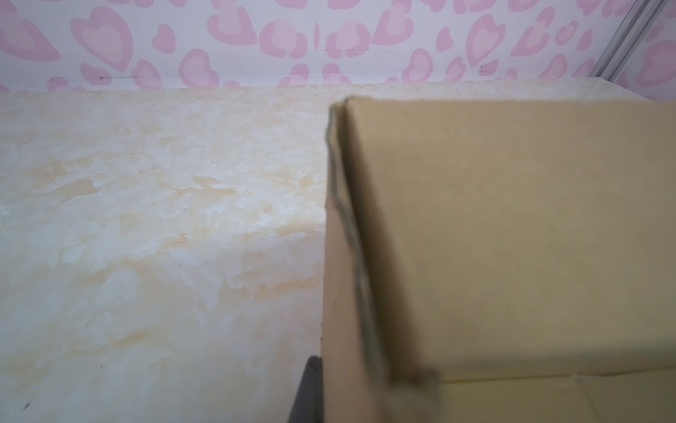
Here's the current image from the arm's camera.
Could you check which is nearer to the camera, the spot at <539, 53> or the spot at <55, 80>?
The spot at <55, 80>.
Could you check which is nearer to the camera, the spot at <395, 92> or the spot at <170, 314>?
The spot at <170, 314>.
Could you check which is nearer to the camera, the spot at <640, 23> or the spot at <333, 5>?
The spot at <333, 5>.
If I'm looking through this camera, how far away is the spot at <629, 11>? Report lengths in mm.
Roughly 547 millimetres.
Any idea how far the spot at <395, 92> is from the spot at <629, 11>? Report lengths in mm.
Roughly 486 millimetres.
